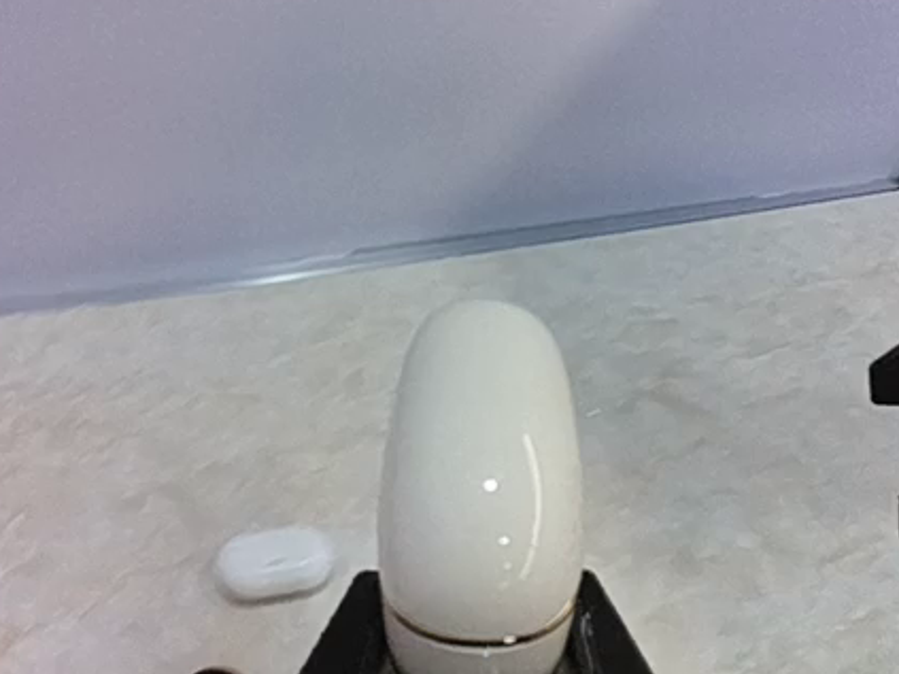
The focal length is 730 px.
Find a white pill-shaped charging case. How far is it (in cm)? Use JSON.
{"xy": [481, 496], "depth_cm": 7.5}
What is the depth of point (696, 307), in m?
0.618
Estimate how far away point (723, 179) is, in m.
0.779
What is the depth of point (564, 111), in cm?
64.9
